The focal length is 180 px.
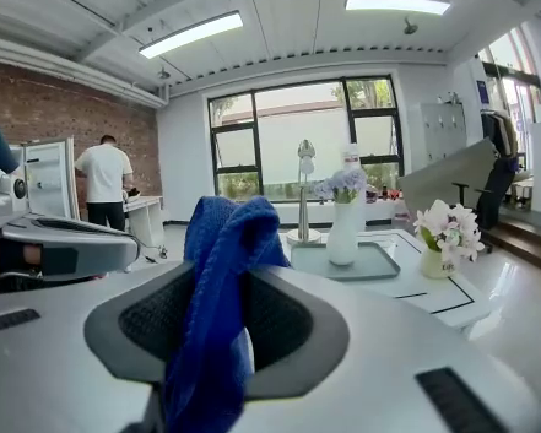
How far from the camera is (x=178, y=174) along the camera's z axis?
3.307 meters

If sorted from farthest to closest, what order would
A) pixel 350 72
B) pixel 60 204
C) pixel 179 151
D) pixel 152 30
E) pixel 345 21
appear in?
pixel 179 151
pixel 350 72
pixel 345 21
pixel 152 30
pixel 60 204

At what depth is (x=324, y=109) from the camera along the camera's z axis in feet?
9.875

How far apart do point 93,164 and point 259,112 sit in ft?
9.359

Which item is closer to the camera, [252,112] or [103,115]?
[103,115]

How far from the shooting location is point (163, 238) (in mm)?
2803

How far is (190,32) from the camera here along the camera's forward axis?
1097mm

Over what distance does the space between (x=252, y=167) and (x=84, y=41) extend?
3.291 meters

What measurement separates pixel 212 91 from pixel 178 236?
2.737m

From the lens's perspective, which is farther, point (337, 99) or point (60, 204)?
point (337, 99)

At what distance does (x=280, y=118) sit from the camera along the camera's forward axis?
3126mm

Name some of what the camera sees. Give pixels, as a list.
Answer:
- cloth (215, 309)
- flower pot (445, 233)

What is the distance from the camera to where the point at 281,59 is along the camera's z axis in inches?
95.60

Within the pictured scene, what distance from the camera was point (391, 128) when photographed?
2.969 meters

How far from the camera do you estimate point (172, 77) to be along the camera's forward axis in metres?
2.381

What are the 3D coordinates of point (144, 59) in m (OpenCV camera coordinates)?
(-1.725, -2.225, 1.629)

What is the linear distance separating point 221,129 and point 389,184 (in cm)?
333.4

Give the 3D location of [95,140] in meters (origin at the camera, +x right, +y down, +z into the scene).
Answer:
(-2.444, -0.986, 1.713)
